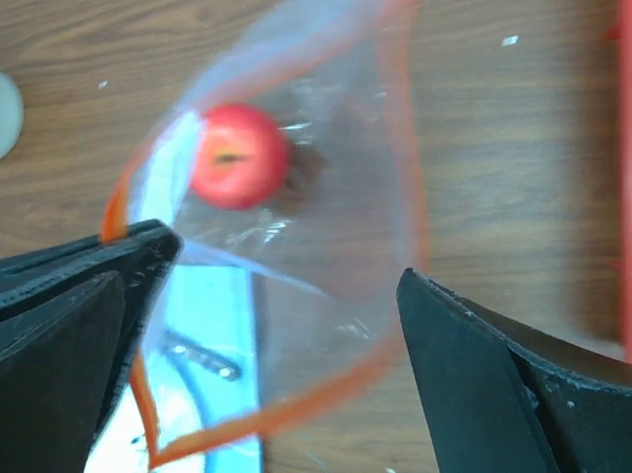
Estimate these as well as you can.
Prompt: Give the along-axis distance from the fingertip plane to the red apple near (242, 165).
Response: roughly 16.9 centimetres

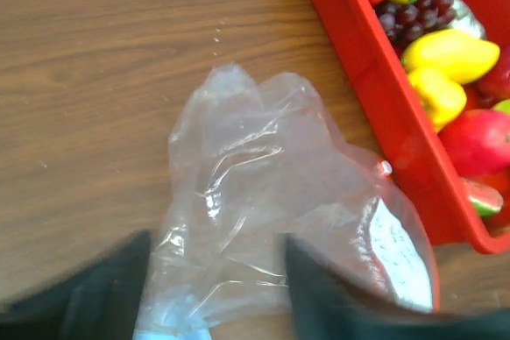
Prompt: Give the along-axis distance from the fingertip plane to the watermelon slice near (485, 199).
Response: roughly 15.1 centimetres

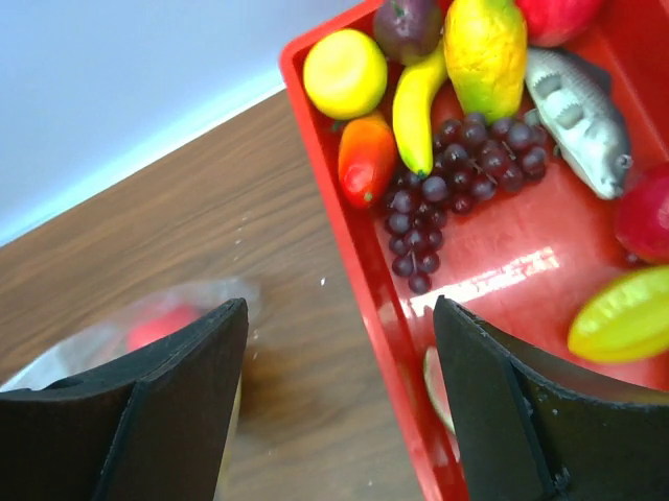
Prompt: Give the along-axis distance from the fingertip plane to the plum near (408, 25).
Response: roughly 25.8 centimetres

